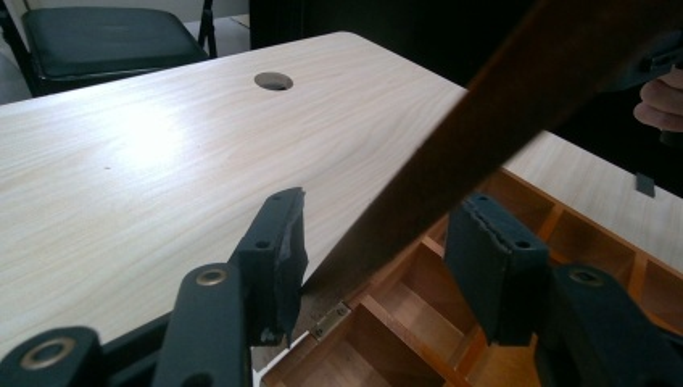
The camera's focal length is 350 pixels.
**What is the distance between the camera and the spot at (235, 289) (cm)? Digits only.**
6.4

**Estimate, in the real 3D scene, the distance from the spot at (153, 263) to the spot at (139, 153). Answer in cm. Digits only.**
12.2

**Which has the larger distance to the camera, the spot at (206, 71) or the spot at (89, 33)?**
spot at (89, 33)

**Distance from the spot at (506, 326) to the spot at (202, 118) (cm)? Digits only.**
35.9

